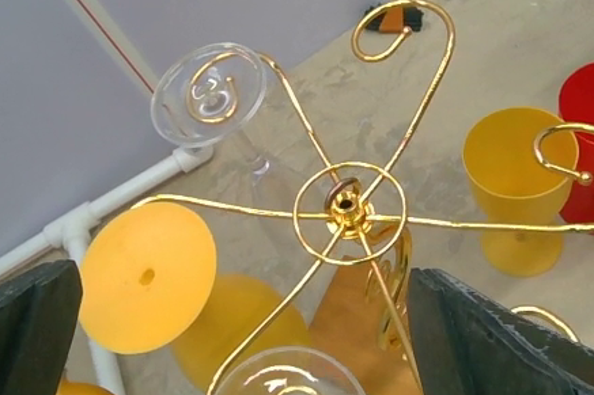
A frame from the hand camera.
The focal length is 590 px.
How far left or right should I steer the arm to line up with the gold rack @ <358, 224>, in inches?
right 2.0
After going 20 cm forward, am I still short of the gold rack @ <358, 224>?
no
